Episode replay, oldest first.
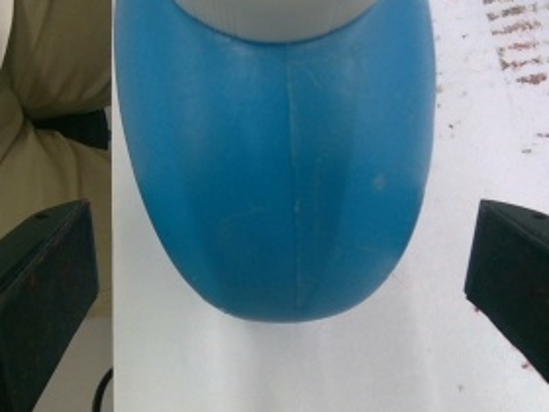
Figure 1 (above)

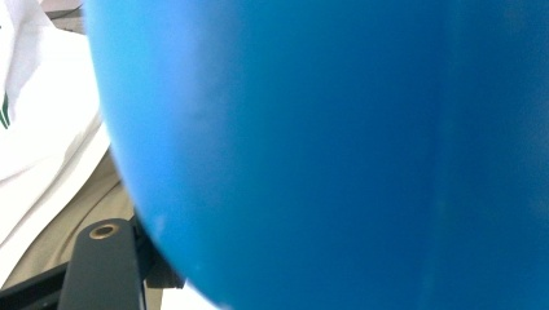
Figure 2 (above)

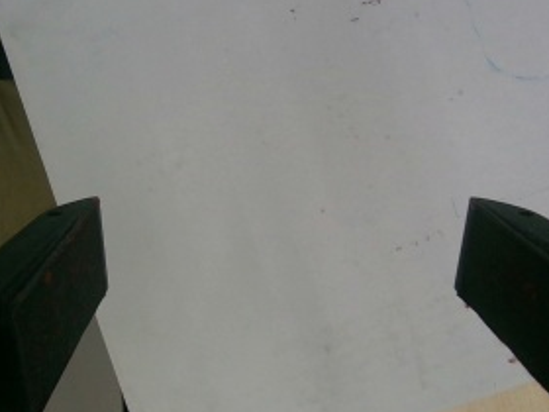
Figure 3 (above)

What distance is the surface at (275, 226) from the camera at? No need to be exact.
Approx. 29 cm.
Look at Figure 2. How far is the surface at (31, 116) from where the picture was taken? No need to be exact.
Approx. 26 cm.
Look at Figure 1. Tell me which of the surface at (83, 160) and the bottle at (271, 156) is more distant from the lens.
The surface at (83, 160).
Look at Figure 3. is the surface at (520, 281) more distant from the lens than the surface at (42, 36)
No.
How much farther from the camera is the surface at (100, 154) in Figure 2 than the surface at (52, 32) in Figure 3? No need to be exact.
5 cm.
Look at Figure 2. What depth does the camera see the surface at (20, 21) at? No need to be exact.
Approx. 31 cm.
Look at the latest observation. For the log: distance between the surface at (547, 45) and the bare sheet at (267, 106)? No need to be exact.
Approx. 20 cm.
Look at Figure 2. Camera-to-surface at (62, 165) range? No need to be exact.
Approx. 28 cm.
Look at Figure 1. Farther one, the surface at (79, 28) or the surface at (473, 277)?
The surface at (79, 28).
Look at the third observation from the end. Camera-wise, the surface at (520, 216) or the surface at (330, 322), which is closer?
The surface at (520, 216).
